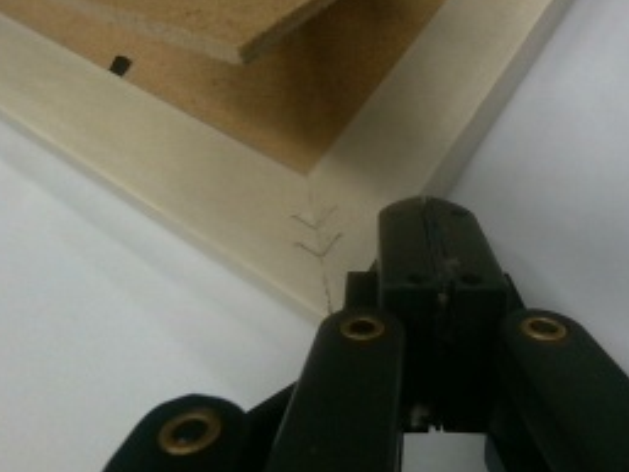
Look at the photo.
### Nearer to camera: pixel [140, 177], or pixel [62, 67]?
Pixel [140, 177] is closest.

### Is pixel [201, 370] farther from the camera than pixel [59, 304], or is it the other way around?
Pixel [59, 304] sits farther back.

### How far is pixel [201, 370] away from pixel [214, 179]?
About 0.050 m, straight-line.

### Which is at a greater distance from the camera, pixel [397, 218] or pixel [620, 67]?
It's pixel [620, 67].

### How far away does pixel [214, 179] sit from the point where this was shot?
About 0.135 m from the camera.

### how far pixel [62, 67] from pixel [397, 218]
The distance is about 0.130 m.

